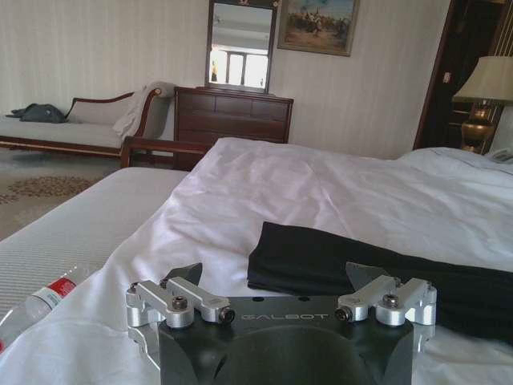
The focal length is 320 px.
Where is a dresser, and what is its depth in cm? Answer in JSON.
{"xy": [209, 114], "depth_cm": 312.2}
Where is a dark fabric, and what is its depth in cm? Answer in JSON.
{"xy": [300, 261], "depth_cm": 48.1}
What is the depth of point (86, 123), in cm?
340.4
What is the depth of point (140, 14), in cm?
324.1
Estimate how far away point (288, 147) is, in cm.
161.6
